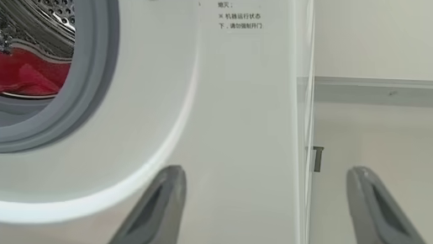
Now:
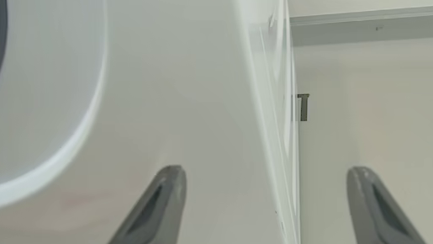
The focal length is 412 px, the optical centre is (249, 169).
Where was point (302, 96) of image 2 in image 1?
[317, 148]
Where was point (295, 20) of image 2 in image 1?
[319, 79]
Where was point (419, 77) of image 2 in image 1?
[427, 143]
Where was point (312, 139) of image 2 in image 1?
[325, 188]
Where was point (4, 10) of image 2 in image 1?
[112, 71]
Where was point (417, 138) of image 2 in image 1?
[420, 199]
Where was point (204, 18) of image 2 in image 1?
[269, 98]
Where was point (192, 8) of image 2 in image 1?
[261, 91]
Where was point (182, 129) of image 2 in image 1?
[233, 176]
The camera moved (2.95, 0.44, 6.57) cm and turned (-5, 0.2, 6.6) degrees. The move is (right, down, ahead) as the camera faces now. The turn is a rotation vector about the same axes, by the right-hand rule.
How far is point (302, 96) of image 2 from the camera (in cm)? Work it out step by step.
In image 1: (317, 148)
Lens distortion: small
Without the rotation = (317, 148) rotated by (5, -0.2, -6.6) degrees = (311, 104)
Disparity in x = 311 - 302 = 9 px, too small to triangulate
Depth ≈ 76.9 cm
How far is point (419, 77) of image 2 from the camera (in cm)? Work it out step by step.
In image 1: (427, 143)
Lens distortion: small
Without the rotation = (427, 143) rotated by (5, -0.2, -6.6) degrees = (421, 86)
Disparity in y = 86 - 77 = 9 px, too small to triangulate
Depth ≈ 75.1 cm
